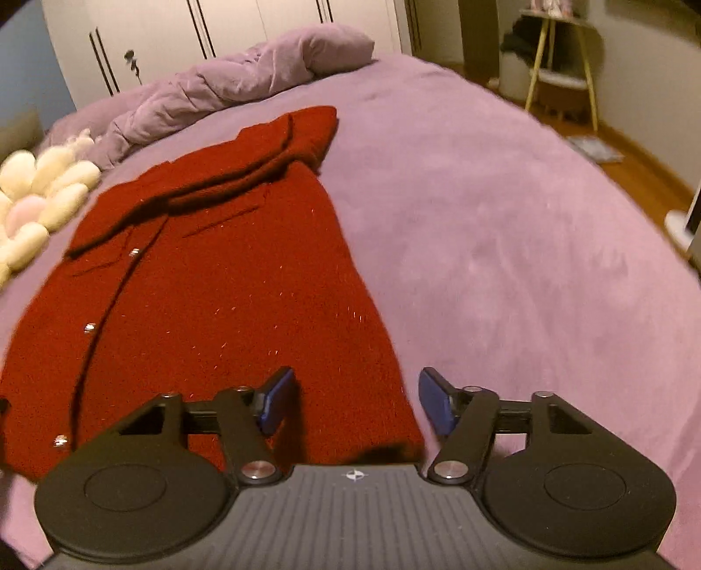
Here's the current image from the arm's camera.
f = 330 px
Give the 3D distance separating point (522, 70) and point (492, 356). (in m)
Around 2.296 m.
distance camera point (409, 132)
(in m)
Around 0.378 m.
Is point (492, 356) or is point (401, 51) the farther one from the camera?
Point (401, 51).
Find the distance between point (600, 451) and point (274, 211). (in m)
Around 0.279 m.
